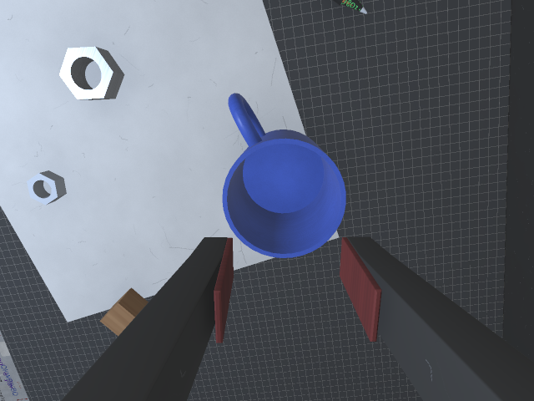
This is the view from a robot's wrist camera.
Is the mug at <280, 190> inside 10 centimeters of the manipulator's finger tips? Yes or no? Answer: No.
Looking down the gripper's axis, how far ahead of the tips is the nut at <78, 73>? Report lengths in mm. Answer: About 176 millimeters.
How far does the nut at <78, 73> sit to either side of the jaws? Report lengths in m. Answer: Left by 0.16 meters.
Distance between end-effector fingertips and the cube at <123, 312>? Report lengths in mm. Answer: About 245 millimeters.
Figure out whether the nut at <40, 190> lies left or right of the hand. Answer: Left.
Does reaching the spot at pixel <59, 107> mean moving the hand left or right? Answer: Left.
